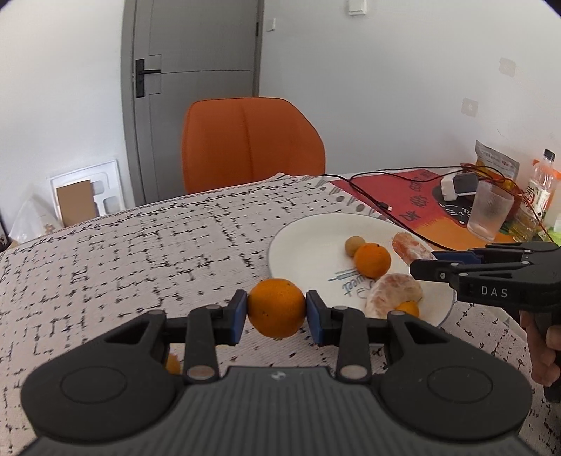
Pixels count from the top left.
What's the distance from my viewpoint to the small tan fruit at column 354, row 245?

Around 305 millimeters.

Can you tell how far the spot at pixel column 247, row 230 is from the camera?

Roughly 359 millimeters from the viewpoint.

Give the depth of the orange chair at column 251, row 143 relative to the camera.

Around 761 millimeters.

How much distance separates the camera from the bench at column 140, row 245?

Roughly 312 millimeters from the viewpoint.

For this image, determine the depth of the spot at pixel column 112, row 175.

Maybe 1308 millimeters.

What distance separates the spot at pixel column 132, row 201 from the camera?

Its depth is about 1465 millimeters.

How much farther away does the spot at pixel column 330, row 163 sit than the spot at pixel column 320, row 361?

1008 millimeters, approximately.

